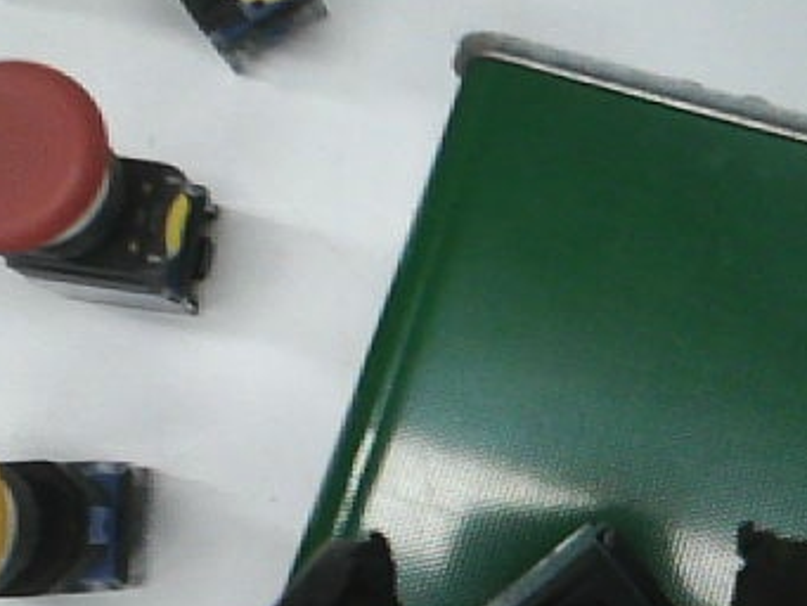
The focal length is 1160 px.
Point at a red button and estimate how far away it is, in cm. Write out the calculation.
Pixel: (8, 157)
Edge pixels: (7, 62), (7, 252)
Span in pixels = 252 − 62 = 190 px
Physical span ≈ 3.6 cm
Depth = focal length × physical span ÷ span in pixels = 1160 × 3.6 ÷ 190 = 22.0 cm
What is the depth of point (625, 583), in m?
0.147
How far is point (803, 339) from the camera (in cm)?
21.4
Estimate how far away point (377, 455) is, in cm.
21.3
